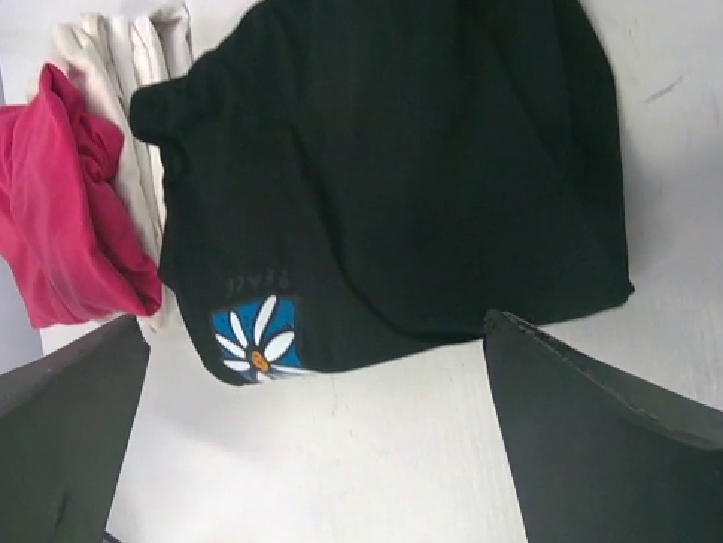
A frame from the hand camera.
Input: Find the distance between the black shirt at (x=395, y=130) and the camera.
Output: ~231mm
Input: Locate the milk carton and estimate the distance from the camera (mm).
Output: not in the image
